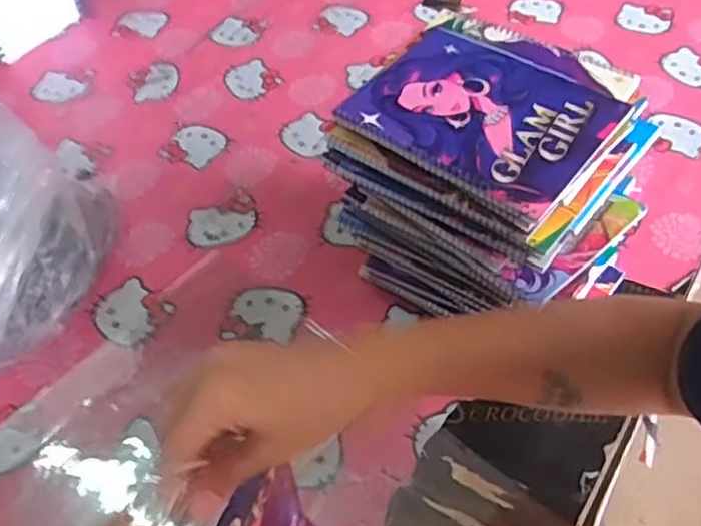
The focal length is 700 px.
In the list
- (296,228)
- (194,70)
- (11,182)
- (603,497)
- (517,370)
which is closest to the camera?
(517,370)

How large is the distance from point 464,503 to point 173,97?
27.06 inches

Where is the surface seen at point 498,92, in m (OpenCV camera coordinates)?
(0.125, -0.143, 0.579)

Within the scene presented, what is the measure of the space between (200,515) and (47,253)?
0.422 metres

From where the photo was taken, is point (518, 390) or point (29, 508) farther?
point (29, 508)

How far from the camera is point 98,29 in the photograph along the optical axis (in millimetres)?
1135

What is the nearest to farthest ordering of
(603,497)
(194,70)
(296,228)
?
(603,497) → (296,228) → (194,70)

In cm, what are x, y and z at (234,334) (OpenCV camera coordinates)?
(-11.5, 7.2, 72.5)

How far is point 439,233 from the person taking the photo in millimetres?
567

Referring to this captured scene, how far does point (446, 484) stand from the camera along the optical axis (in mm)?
609

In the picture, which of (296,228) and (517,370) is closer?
(517,370)

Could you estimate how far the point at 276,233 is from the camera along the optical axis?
0.815 metres

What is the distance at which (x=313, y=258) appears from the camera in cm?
78.2

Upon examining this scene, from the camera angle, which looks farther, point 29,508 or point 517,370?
point 29,508

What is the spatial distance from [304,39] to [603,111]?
61.5cm

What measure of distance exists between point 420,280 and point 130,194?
41.3cm

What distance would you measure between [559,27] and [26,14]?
0.794 m

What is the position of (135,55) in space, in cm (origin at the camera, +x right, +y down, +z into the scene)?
(-31.8, -31.2, 107.6)

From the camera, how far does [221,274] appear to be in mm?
787

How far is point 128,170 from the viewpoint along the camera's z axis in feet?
2.991

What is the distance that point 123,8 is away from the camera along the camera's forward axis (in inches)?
45.87

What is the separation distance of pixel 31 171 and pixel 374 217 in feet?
1.160

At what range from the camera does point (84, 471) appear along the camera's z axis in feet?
2.167
